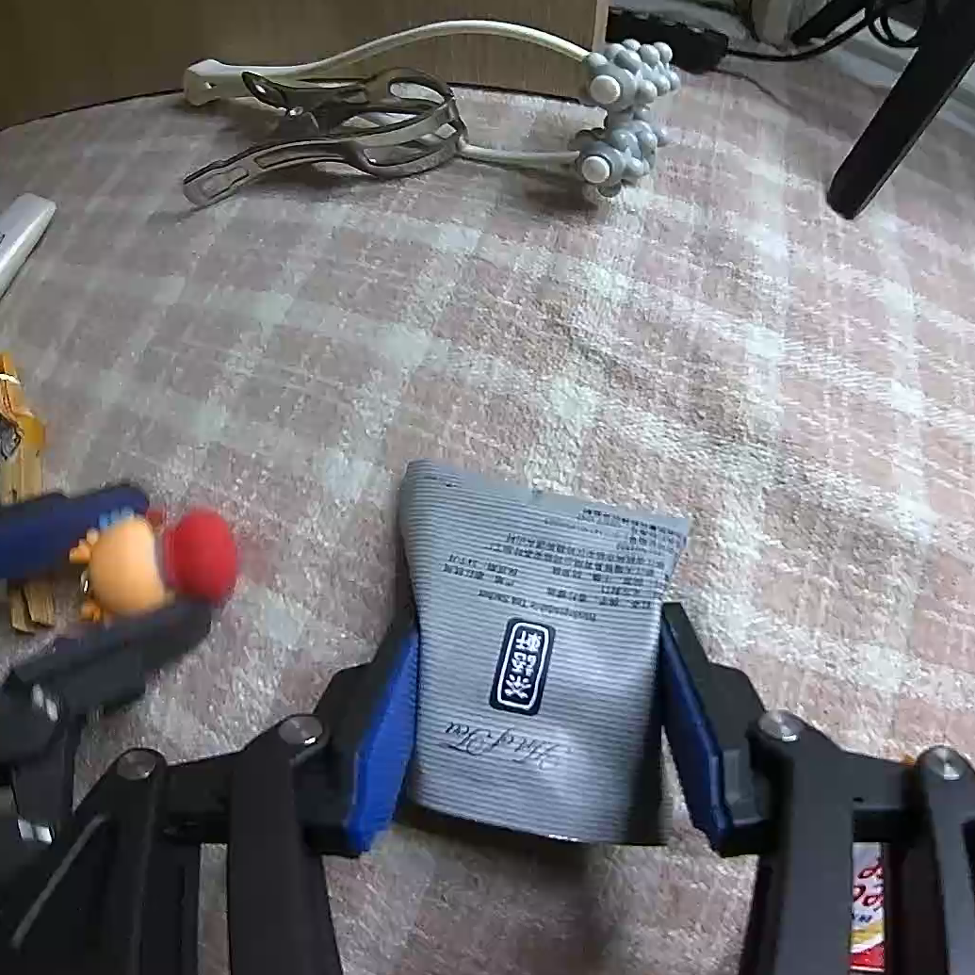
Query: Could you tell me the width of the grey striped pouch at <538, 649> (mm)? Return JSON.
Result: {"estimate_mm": 44}
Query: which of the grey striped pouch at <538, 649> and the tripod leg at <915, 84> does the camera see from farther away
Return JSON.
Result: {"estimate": "tripod leg"}
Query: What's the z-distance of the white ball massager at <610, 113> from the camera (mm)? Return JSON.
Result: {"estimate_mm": 146}
